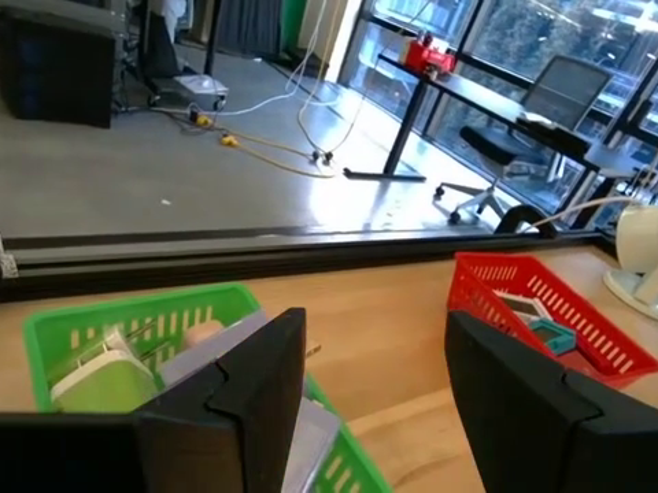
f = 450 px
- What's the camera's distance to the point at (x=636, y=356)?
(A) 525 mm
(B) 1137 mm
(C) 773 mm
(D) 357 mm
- (D) 357 mm
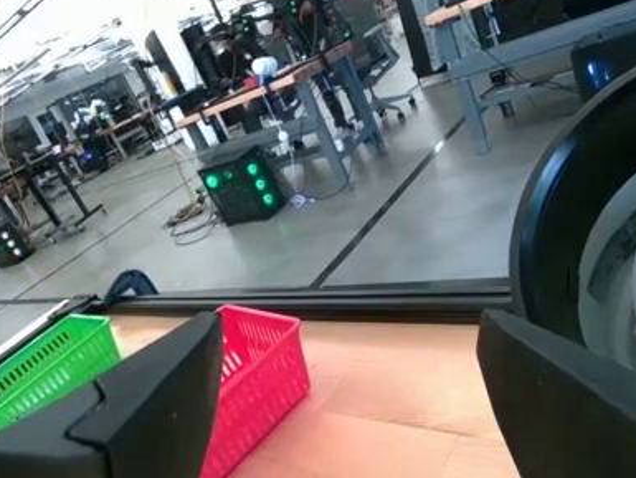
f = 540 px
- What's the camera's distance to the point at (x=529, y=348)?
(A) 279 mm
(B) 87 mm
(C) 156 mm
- (B) 87 mm
